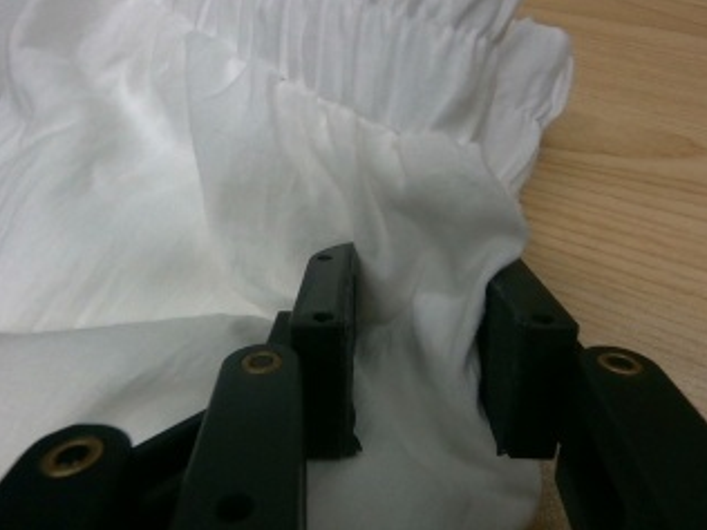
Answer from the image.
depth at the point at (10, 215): 4.7 inches
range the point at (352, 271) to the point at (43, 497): 2.3 inches
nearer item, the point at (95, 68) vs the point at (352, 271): the point at (352, 271)
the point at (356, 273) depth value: 3.8 inches
